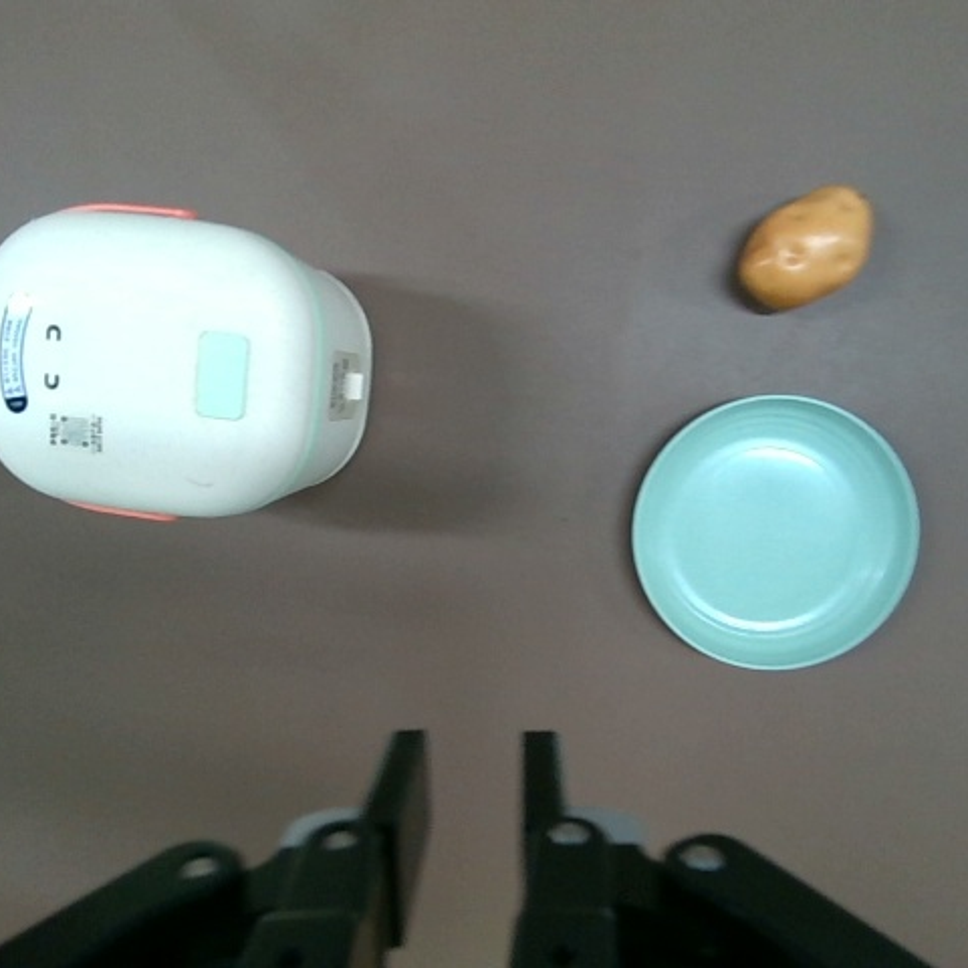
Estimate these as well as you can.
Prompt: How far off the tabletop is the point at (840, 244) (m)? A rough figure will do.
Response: 0.05

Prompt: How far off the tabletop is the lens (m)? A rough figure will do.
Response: 0.58

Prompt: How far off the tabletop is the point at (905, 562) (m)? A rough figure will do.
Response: 0.02

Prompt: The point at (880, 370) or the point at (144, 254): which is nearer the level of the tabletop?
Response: point at (880, 370)

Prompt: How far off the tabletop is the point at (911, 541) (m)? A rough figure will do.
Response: 0.02

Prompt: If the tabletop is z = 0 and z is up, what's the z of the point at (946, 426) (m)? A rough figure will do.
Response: 0.00

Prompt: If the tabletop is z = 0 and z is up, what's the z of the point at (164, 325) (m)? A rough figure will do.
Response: 0.18

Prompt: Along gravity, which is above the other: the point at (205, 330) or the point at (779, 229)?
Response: point at (205, 330)

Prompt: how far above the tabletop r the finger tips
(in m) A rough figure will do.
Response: 0.43

